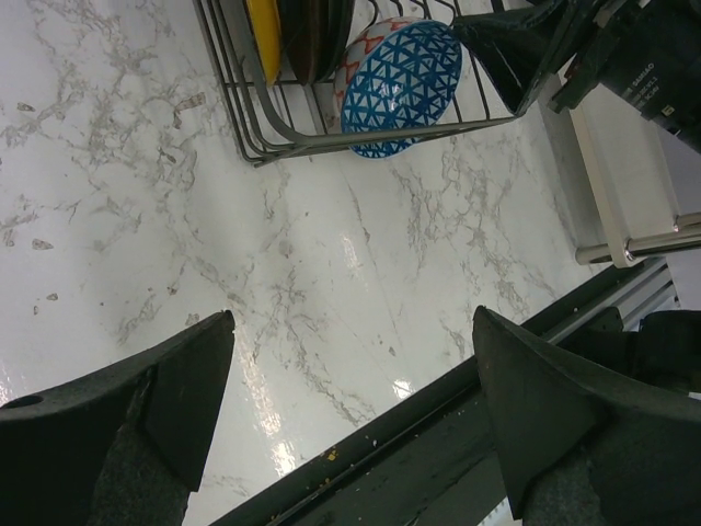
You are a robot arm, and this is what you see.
**Looking at this photo, what's the depth of pixel column 520, row 446?**
10.5cm

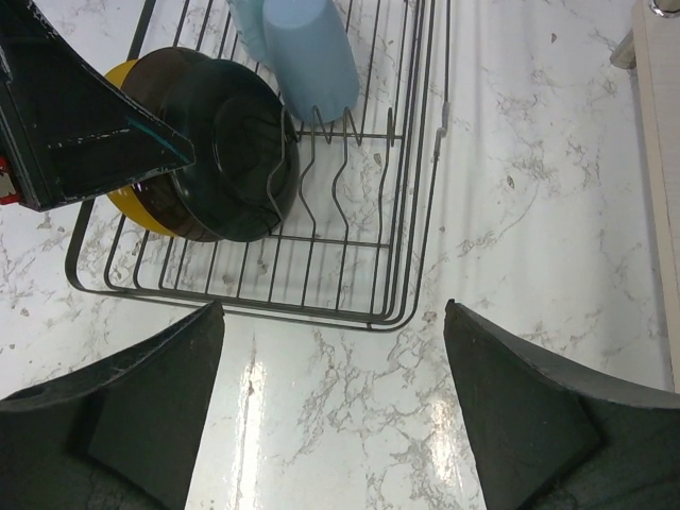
**Looking at this photo, what's the depth of pixel column 423, row 254?**
38.3cm

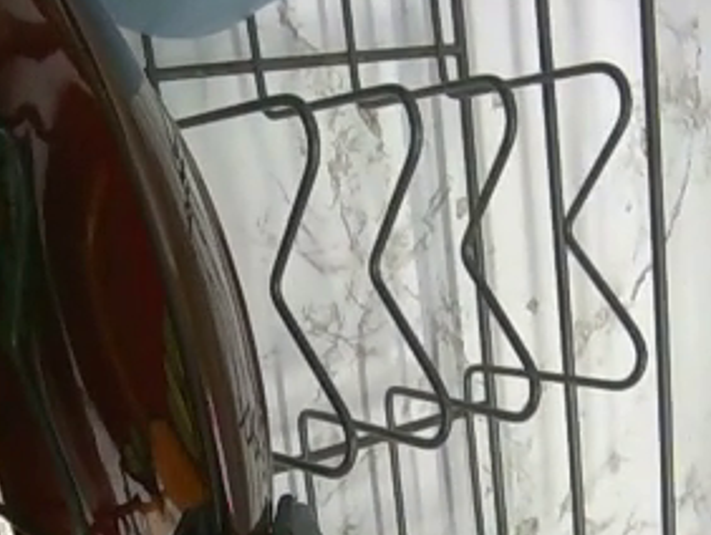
**Looking at this photo, what's the depth of pixel column 646, row 410?**
39.7cm

